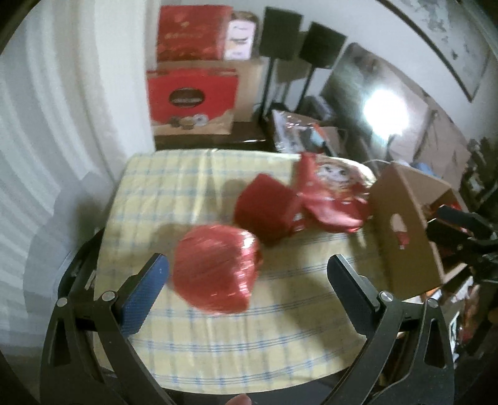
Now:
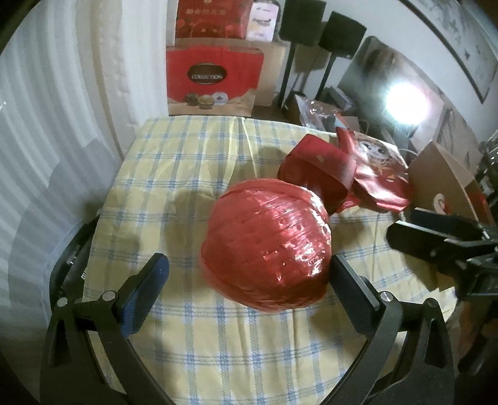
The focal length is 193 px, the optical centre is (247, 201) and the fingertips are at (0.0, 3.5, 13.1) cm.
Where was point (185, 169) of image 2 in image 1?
[164, 204]
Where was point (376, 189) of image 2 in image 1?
[328, 213]
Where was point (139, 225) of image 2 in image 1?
[132, 251]
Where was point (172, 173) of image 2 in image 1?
[154, 208]
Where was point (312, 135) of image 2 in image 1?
[264, 174]
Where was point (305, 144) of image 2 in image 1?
[255, 184]
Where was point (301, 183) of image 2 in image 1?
[247, 221]
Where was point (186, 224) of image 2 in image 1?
[165, 251]
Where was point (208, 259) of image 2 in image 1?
[175, 283]
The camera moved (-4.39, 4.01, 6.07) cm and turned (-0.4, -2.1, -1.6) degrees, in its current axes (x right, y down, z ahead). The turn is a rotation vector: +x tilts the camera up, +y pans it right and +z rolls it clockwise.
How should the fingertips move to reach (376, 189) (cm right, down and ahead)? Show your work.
Same point in image 1: (328, 213)
Lens distortion: too large to triangulate
Depth ≈ 23.9 cm
Right of the camera ≈ 19.1 cm
Down from the camera ≈ -1.8 cm
From the fingertips = (right, down, depth) - fingertips = (19.1, -1.8, 23.9) - (0.0, 3.5, 13.1) = (19.1, -5.3, 10.8) cm
If I closed now, would that point be between the fingertips? no
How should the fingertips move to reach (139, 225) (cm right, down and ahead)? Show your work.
Same point in image 1: (132, 251)
Lens distortion: too large to triangulate
Depth ≈ 18.4 cm
Right of the camera ≈ -11.6 cm
Down from the camera ≈ 2.6 cm
From the fingertips = (right, down, depth) - fingertips = (-11.6, 2.6, 18.4) - (0.0, 3.5, 13.1) = (-11.6, -0.9, 5.3) cm
If I closed now, would that point be between the fingertips? no
